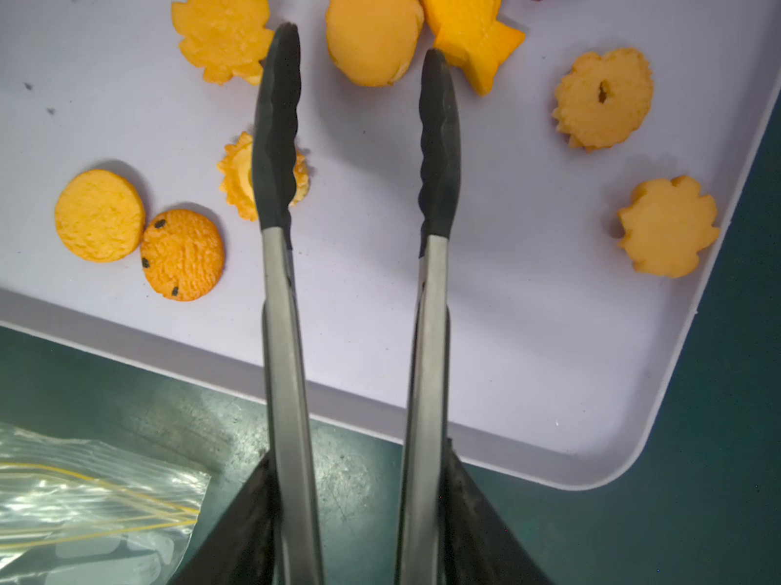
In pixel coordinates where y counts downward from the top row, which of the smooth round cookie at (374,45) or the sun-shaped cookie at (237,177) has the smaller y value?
the smooth round cookie
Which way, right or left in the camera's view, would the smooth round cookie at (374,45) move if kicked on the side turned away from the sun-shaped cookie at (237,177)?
left
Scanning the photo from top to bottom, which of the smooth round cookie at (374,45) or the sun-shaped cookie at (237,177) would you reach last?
the sun-shaped cookie
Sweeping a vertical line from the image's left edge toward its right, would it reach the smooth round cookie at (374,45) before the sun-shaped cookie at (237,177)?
no
